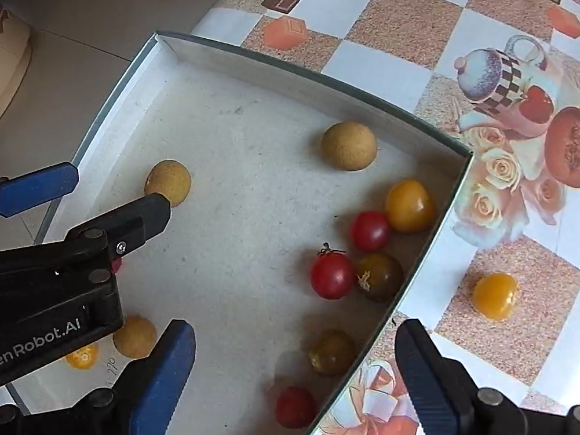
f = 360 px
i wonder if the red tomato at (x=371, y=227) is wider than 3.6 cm no
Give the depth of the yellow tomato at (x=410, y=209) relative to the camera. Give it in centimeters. 15.4 cm
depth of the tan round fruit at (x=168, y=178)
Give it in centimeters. 18.8 cm
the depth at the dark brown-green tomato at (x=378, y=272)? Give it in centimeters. 15.3 cm
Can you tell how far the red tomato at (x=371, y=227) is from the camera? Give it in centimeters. 16.1 cm
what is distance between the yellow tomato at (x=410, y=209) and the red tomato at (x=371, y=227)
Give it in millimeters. 20 mm
